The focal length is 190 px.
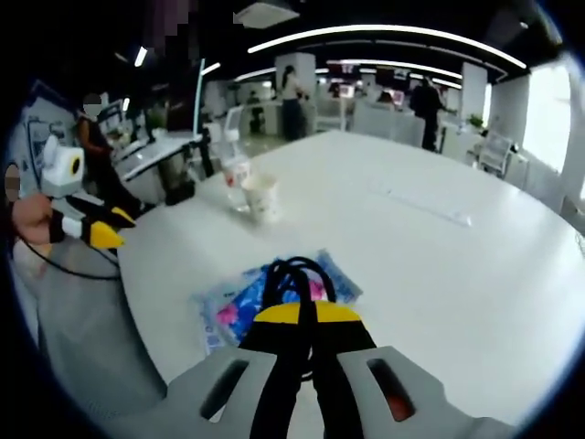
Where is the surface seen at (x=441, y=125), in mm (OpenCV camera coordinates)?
(2028, -1290, 2068)

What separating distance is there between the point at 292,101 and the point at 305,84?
1.690 feet

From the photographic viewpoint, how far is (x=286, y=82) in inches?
117.02

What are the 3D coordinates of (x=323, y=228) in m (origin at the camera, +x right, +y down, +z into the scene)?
(0.040, 0.026, 0.362)

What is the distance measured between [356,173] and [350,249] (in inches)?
12.41

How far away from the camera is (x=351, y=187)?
0.491 metres

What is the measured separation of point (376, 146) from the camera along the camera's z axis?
808mm

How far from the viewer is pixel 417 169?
0.592 metres

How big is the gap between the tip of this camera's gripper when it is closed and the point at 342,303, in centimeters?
11.5

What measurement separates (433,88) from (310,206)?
2560 millimetres

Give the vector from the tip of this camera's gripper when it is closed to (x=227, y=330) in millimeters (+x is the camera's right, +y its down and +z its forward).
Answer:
(-103, 87, 67)

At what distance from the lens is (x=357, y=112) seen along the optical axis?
1017mm

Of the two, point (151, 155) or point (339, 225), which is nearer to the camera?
point (339, 225)

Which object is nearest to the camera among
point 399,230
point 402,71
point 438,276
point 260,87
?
point 438,276

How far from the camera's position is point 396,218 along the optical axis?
1.234 ft

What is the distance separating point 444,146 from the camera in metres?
2.186

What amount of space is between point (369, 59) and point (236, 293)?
13.671ft

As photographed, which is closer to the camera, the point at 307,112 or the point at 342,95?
the point at 342,95

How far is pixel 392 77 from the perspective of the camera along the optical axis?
236.8 cm

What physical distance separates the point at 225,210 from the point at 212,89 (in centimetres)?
501.6

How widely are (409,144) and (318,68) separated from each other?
11.786 feet

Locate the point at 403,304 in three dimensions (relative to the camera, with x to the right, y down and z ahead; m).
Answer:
(0.140, 0.123, 0.220)

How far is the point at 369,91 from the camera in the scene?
274.0 cm

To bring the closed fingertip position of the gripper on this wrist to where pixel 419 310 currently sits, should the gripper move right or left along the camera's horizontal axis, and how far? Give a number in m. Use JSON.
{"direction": "right", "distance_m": 0.150}

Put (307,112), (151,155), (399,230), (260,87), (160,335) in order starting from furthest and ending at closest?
(260,87) > (307,112) > (151,155) > (399,230) > (160,335)

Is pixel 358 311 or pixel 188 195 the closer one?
pixel 358 311

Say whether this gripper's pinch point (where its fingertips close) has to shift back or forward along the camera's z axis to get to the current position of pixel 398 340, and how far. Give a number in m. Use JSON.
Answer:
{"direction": "forward", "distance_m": 0.051}
